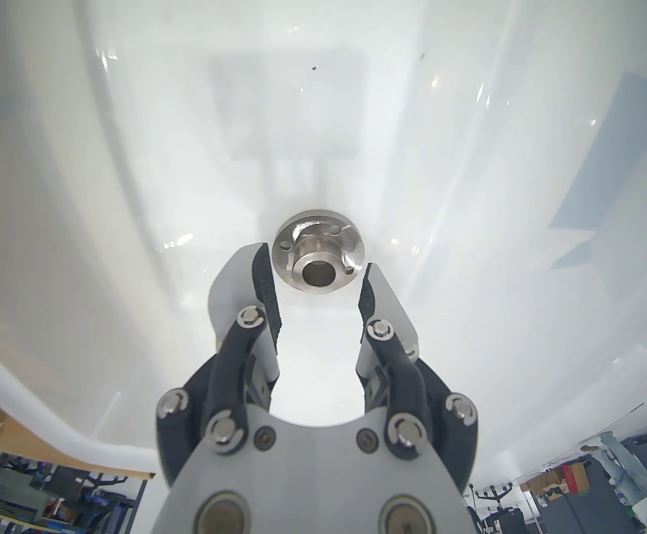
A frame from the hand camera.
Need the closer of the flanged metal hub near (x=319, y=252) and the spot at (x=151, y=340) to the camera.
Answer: the flanged metal hub near (x=319, y=252)
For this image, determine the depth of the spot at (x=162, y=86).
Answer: roughly 0.101 metres
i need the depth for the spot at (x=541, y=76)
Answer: roughly 0.100 metres
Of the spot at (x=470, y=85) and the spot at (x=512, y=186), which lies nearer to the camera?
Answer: the spot at (x=470, y=85)
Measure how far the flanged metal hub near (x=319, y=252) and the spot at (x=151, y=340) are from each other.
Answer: roughly 0.172 metres
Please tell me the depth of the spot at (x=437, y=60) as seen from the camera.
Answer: roughly 0.098 metres
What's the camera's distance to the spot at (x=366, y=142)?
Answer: roughly 0.117 metres
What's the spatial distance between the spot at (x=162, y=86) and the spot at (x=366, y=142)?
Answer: roughly 0.096 metres
